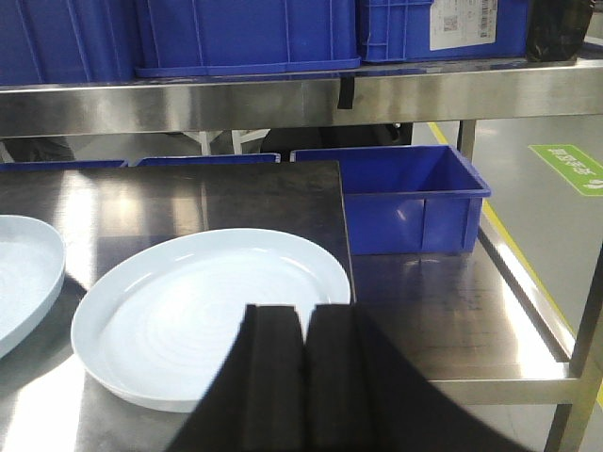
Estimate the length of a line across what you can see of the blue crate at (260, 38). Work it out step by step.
Actual size ≈ 31.9 cm
Edge pixels: (141, 38), (354, 38)
Apparent size = 354 - 141 = 213 px
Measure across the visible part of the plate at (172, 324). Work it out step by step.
Actual size ≈ 17.6 cm
Edge pixels: (95, 378), (301, 237)
Apparent size = √((301 - 95)² + (378 - 237)²) = 250 px
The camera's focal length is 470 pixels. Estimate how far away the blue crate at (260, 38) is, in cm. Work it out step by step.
Depth = focal length × actual size / apparent size = 470 × 31.9 / 213 = 70.4 cm
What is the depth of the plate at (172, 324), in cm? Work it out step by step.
Depth = focal length × actual size / apparent size = 470 × 17.6 / 250 = 33.1 cm
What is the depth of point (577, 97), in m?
0.537
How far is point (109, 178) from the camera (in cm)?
59.4
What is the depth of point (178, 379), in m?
0.291
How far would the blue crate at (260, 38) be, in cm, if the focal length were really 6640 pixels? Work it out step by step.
Depth = focal length × actual size / apparent size = 6640 × 31.9 / 213 = 994.4 cm
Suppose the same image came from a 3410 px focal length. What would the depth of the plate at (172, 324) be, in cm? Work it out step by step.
Depth = focal length × actual size / apparent size = 3410 × 17.6 / 250 = 240.1 cm
